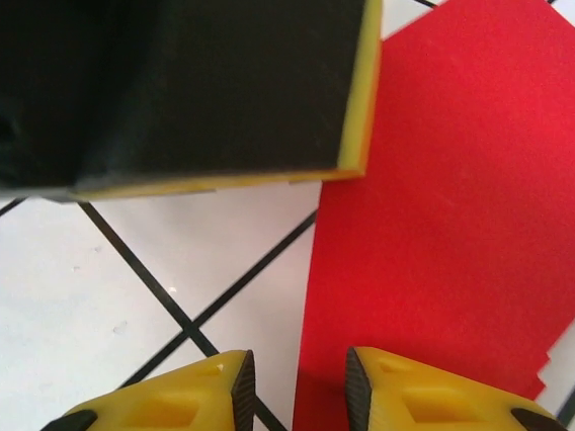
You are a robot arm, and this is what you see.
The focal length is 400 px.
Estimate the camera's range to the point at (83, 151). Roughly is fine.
5 cm.
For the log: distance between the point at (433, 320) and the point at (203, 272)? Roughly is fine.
8 cm.
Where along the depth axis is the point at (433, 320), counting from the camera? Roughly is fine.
12 cm.
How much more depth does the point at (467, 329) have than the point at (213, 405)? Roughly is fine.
5 cm.
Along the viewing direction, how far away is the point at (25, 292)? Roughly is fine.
15 cm.
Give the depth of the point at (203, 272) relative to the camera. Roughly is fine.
15 cm.
